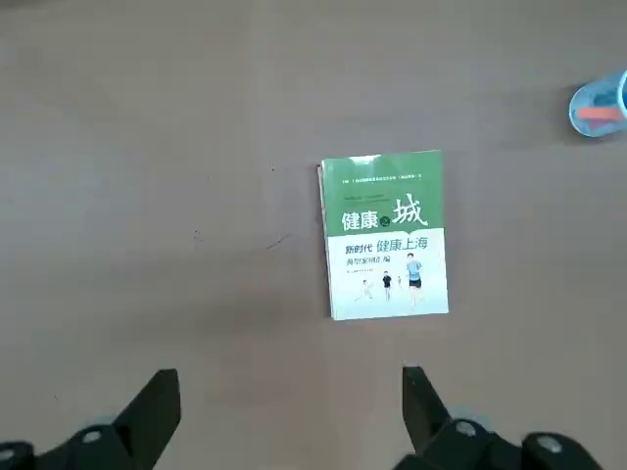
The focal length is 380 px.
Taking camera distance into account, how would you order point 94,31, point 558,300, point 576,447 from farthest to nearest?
point 558,300 → point 94,31 → point 576,447

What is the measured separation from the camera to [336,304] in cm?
56.9

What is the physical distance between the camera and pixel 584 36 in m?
0.576

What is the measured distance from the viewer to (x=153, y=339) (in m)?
0.615

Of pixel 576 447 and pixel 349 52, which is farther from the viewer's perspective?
pixel 349 52

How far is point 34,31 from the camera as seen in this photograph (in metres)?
0.571

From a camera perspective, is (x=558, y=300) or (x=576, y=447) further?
(x=558, y=300)

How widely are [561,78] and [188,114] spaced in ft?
1.901

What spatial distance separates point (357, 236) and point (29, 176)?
0.519m

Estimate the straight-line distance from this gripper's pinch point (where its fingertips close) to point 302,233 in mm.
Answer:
448

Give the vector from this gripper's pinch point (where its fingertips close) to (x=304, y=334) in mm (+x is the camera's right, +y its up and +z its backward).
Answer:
(-9, -104, -459)

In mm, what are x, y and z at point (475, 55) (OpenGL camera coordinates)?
(247, 279, -578)

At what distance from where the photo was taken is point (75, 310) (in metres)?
0.610

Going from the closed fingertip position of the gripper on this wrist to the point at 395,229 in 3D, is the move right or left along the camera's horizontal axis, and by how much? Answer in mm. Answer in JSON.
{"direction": "right", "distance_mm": 127}

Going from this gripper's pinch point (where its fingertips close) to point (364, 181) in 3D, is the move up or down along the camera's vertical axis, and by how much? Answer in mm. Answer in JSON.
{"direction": "up", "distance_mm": 134}

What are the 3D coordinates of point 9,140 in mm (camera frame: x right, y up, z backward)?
(-475, 150, -585)

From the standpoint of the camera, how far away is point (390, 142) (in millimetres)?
588

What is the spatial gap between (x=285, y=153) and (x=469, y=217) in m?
0.307

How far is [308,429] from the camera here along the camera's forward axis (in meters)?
0.630

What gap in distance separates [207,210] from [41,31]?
36.4 centimetres

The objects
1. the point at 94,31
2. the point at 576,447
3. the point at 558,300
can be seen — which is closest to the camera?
the point at 576,447

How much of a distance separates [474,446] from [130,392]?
0.666 meters

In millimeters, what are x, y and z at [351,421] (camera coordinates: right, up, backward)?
(61, -308, -629)

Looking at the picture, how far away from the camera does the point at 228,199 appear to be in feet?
1.953

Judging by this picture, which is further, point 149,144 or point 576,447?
point 149,144

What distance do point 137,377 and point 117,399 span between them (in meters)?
0.052

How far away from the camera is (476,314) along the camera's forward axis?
613 millimetres
